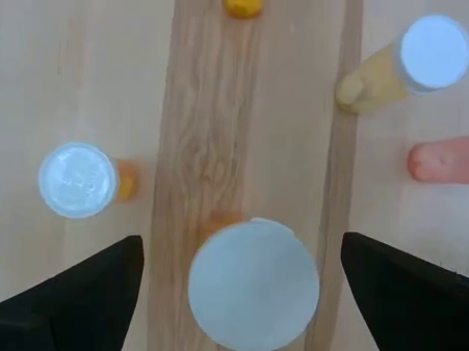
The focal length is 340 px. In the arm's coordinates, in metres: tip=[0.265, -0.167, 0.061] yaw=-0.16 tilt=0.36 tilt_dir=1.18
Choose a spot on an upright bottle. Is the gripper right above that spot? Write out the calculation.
Upright bottle: at (254, 282)
Going straight down, the gripper lands at: (238, 246)
Offset right in the picture ≈ 0.005 m
Offset up in the picture ≈ -0.012 m
Picture right, in the arm's axes = (cos(yaw), sin(yaw)) = (cos(-0.16), sin(-0.16)) = (0.987, -0.159)
Picture up, in the arm's axes = (-sin(yaw), cos(yaw)) = (0.159, 0.987)
Move = offset right × picture right + offset up × picture up = 0.005 × (0.987, -0.159) + (-0.012) × (0.159, 0.987) = (0.003, -0.013) m
New position = tip + move = (0.265, -0.167) + (0.003, -0.013) = (0.268, -0.180) m
Distance to move = √(0.003² + (-0.013)²) = 0.013 m
Lined up (within 0.02 m)? 0.013 < 0.02, so yes
